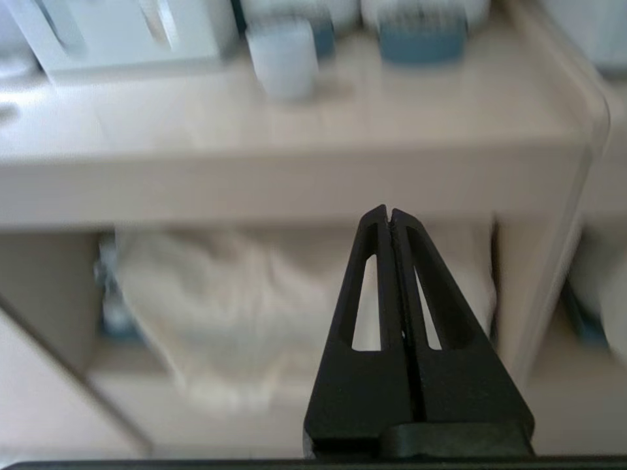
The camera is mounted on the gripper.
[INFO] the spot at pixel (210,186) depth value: 19.2 inches
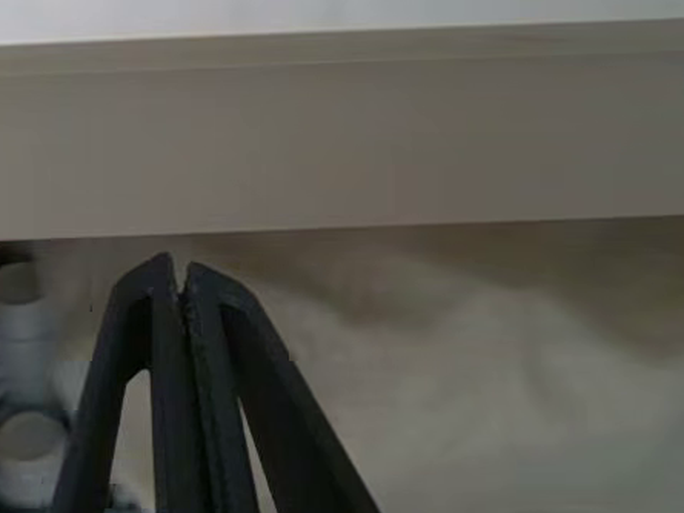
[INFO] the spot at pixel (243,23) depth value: 15.9 inches
